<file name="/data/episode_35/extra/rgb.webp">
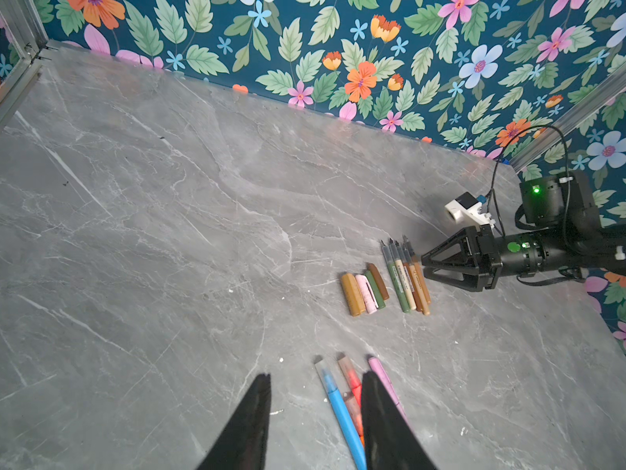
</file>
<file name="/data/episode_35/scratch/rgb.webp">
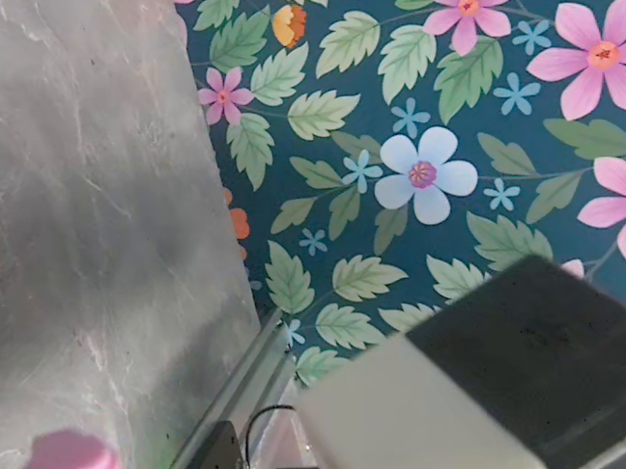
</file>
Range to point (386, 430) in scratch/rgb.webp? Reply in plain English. The distance from the camera to point (386, 430) in scratch/rgb.webp is 0.099 metres.
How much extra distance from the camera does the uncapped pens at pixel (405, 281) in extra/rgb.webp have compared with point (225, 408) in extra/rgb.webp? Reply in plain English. Measured from the camera, the uncapped pens at pixel (405, 281) in extra/rgb.webp sits behind point (225, 408) in extra/rgb.webp by 0.151 metres.
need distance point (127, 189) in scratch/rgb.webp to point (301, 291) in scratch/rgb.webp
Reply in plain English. Measured point to point, point (127, 189) in scratch/rgb.webp and point (301, 291) in scratch/rgb.webp are 0.318 metres apart.
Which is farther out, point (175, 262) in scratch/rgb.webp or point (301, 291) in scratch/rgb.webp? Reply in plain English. Of the two, point (175, 262) in scratch/rgb.webp and point (301, 291) in scratch/rgb.webp, the farther is point (301, 291) in scratch/rgb.webp.
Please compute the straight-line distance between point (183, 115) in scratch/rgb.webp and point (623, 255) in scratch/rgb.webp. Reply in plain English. The 3D distance between point (183, 115) in scratch/rgb.webp and point (623, 255) in scratch/rgb.webp comes to 0.400 metres.
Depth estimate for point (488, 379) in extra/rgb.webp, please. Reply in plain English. From where the picture was taken, point (488, 379) in extra/rgb.webp is about 0.403 metres away.
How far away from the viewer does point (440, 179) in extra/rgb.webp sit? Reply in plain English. By my estimate, point (440, 179) in extra/rgb.webp is 0.640 metres from the camera.
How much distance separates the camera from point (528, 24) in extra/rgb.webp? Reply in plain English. The camera's distance to point (528, 24) in extra/rgb.webp comes out to 0.533 metres.
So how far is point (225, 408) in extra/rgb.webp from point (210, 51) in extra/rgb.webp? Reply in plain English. Going straight from point (225, 408) in extra/rgb.webp to point (210, 51) in extra/rgb.webp covers 0.568 metres.
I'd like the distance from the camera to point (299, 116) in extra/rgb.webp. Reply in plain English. From where the picture was taken, point (299, 116) in extra/rgb.webp is about 0.580 metres away.
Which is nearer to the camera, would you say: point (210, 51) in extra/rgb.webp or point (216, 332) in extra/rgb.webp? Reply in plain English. For point (210, 51) in extra/rgb.webp versus point (216, 332) in extra/rgb.webp, closer to the camera is point (216, 332) in extra/rgb.webp.
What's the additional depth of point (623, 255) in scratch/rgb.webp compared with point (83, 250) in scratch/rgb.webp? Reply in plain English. Point (623, 255) in scratch/rgb.webp is farther from the camera than point (83, 250) in scratch/rgb.webp by 0.291 metres.
